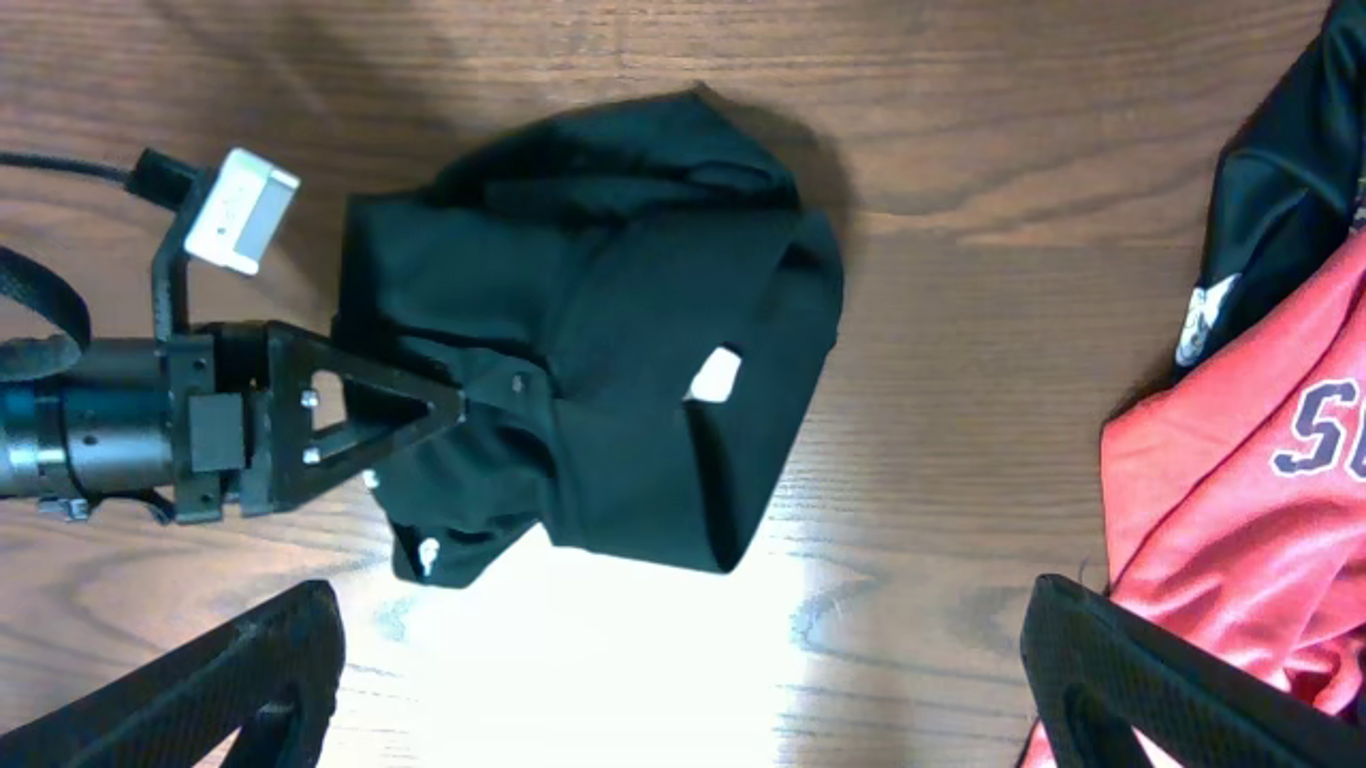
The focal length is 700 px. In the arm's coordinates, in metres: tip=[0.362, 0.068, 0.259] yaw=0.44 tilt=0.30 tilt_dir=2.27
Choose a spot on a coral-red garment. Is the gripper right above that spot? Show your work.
Coral-red garment: at (1234, 451)
Where the gripper would land: (717, 385)
Gap right in the image ≈ 0.249 m
Gap up in the image ≈ -0.029 m
Image right, in the arm's axes = (cos(yaw), sin(yaw)) = (cos(0.44), sin(0.44)) = (0.905, 0.426)
Image up, in the arm's axes = (-sin(yaw), cos(yaw)) = (-0.426, 0.905)
Move = gap right × image right + gap up × image up = 0.249 × (0.905, 0.426) + (-0.029) × (-0.426, 0.905) = (0.238, 0.080) m
Goal = tip + move = (0.362, 0.068) + (0.238, 0.080) = (0.600, 0.148) m
Length of the move = √(0.238² + 0.080²) = 0.251 m
Lined up (within 0.02 m)? 0.251 ≥ 0.02, so no
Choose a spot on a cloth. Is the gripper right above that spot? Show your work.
Cloth: at (609, 252)
Where the gripper would land: (717, 385)
Gap right in the image ≈ -0.051 m
Gap up in the image ≈ 0.061 m
Image right, in the arm's axes = (cos(yaw), sin(yaw)) = (cos(0.44), sin(0.44)) = (0.905, 0.426)
Image up, in the arm's axes = (-sin(yaw), cos(yaw)) = (-0.426, 0.905)
Move = gap right × image right + gap up × image up = -0.051 × (0.905, 0.426) + 0.061 × (-0.426, 0.905) = (-0.072, 0.033) m
Goal = tip + move = (0.362, 0.068) + (-0.072, 0.033) = (0.290, 0.101) m
Length of the move = √((-0.072)² + 0.033²) = 0.079 m
Lined up (within 0.02 m)? 0.079 ≥ 0.02, so no
